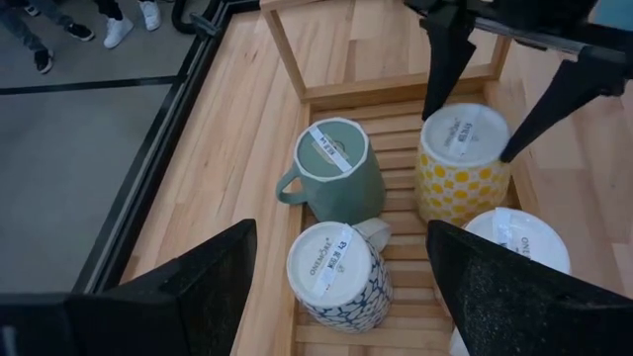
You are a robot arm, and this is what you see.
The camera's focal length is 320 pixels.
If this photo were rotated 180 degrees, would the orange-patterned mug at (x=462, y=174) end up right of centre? No.
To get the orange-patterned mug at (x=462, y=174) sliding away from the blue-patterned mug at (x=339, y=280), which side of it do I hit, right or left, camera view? Left.
